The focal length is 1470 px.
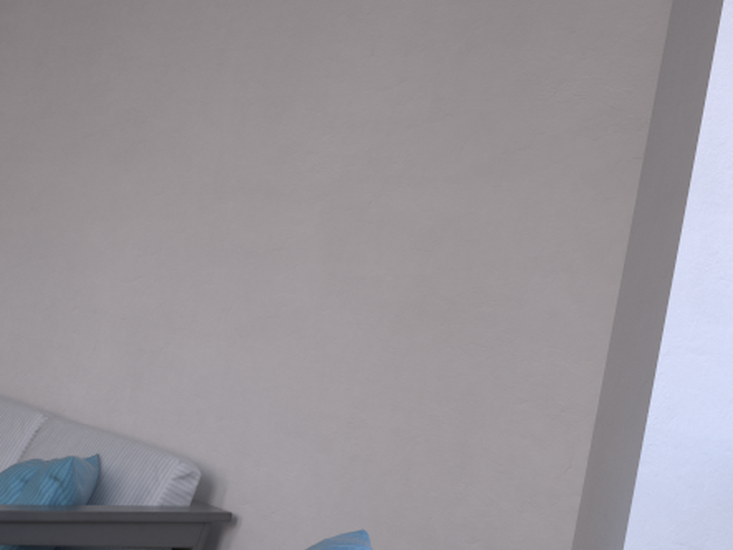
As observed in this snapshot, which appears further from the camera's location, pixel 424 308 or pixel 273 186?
pixel 273 186

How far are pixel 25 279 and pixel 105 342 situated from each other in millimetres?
540

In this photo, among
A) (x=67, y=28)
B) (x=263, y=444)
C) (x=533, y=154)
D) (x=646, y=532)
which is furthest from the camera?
(x=67, y=28)

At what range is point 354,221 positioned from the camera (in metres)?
3.56

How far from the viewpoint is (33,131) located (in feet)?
15.6

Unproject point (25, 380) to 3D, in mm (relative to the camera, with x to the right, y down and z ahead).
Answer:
(-1068, 331, 4524)

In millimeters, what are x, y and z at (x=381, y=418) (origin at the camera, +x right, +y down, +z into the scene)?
(32, 327, 3379)

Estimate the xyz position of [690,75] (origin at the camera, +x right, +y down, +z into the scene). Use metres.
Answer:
(0.55, -0.34, 2.59)

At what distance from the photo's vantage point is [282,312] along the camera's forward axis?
3692mm

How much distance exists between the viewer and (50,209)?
459 centimetres

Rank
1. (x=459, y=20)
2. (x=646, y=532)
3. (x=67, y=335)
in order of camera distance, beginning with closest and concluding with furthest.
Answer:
(x=646, y=532) → (x=459, y=20) → (x=67, y=335)

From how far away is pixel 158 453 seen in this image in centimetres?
366

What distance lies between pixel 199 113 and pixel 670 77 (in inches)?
64.5

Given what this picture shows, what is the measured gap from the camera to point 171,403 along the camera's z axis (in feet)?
13.0

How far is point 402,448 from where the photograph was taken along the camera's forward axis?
3315 mm

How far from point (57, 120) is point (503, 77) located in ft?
6.17

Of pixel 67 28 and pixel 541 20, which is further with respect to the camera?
pixel 67 28

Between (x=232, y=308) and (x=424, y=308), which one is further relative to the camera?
(x=232, y=308)

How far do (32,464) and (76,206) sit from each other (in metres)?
1.22

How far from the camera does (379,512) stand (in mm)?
3330

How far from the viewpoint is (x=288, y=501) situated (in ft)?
11.7

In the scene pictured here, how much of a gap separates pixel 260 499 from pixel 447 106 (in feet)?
3.49

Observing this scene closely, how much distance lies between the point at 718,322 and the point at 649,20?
0.88 meters
